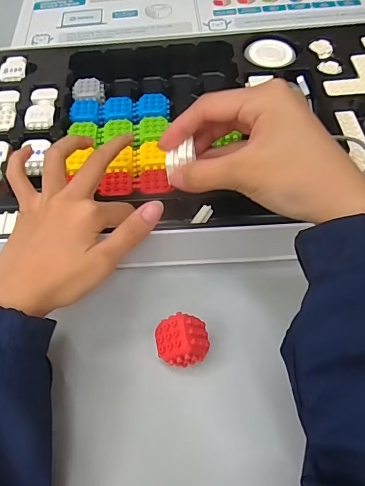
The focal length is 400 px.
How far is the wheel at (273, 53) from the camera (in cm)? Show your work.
Edges: (244, 54), (295, 54)
Real size ≈ 6.0 cm
Size in pixels = 295 - 244 = 51 px
Depth = focal length × real size / size in pixels = 400 × 6.0 / 51 = 47.1 cm
